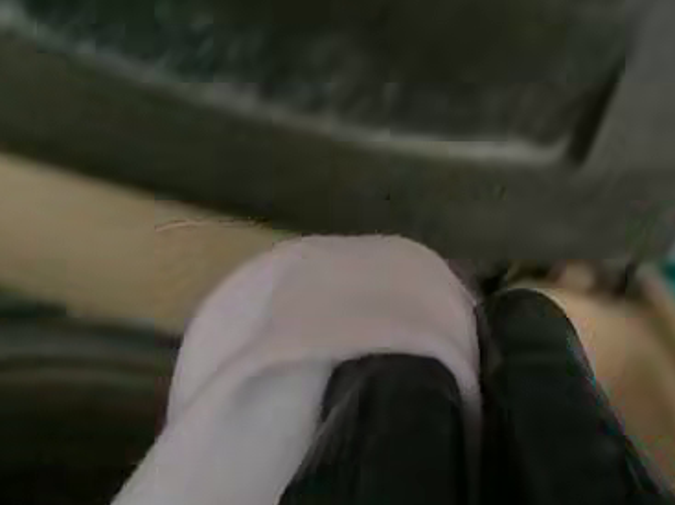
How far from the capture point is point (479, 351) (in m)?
0.080

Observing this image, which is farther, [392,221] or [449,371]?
[392,221]

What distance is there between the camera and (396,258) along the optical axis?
0.092 m

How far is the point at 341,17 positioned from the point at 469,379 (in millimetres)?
273

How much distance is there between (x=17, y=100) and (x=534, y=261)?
24.9cm

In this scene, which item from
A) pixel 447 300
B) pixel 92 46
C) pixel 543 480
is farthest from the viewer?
pixel 92 46

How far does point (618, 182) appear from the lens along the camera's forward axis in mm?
354

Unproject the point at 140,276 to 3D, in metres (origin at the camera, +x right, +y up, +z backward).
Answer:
(-0.094, -0.012, -0.363)

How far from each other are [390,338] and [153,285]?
30.4 cm

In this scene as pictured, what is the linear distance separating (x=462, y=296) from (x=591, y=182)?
0.955 feet

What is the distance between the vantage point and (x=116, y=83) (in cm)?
32.4

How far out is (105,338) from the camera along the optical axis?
382 mm

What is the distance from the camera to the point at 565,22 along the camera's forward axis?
325 millimetres

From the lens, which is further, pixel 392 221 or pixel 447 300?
pixel 392 221

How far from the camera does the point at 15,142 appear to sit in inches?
12.99

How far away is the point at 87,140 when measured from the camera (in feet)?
1.088

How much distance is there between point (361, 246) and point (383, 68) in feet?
0.818

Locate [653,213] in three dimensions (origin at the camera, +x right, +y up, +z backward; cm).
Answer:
(15.8, 1.9, -36.0)

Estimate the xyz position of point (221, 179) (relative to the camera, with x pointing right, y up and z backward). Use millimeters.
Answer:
(-52, 33, -343)

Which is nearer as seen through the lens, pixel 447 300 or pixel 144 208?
pixel 447 300

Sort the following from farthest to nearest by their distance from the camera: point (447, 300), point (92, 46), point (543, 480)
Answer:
point (92, 46) → point (447, 300) → point (543, 480)

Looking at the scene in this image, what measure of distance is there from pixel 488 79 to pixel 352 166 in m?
0.074

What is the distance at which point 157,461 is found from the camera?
0.298 feet
